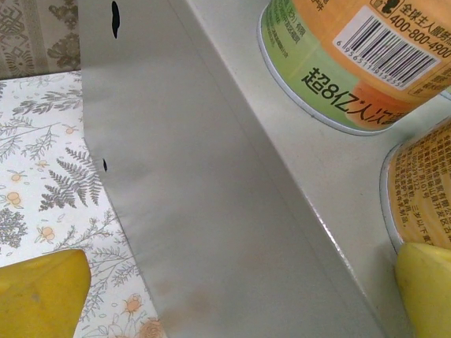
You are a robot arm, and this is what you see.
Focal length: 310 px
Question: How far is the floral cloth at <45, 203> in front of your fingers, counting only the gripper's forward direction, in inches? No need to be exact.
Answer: 9

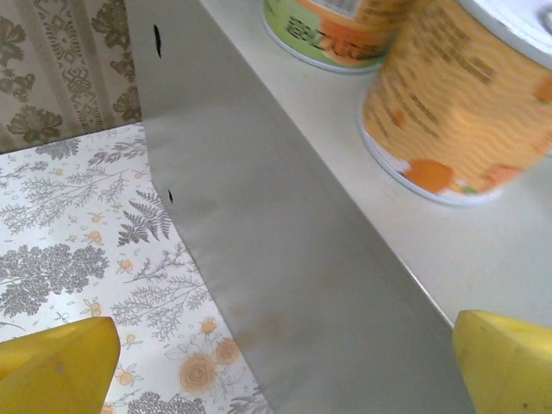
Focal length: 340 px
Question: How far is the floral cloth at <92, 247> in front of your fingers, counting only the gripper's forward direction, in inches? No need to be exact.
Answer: 12

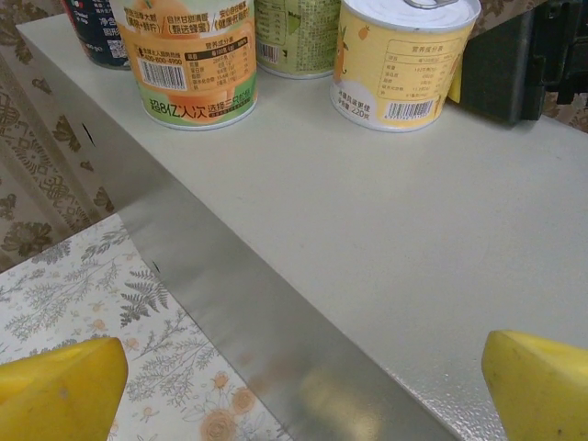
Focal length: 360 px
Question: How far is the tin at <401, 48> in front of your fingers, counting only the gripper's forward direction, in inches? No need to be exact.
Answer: 5

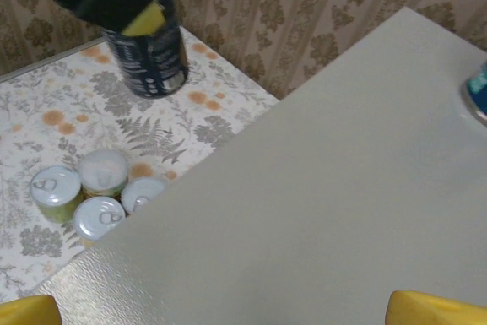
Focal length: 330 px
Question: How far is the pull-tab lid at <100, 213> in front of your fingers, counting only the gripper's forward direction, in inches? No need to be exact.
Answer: 14

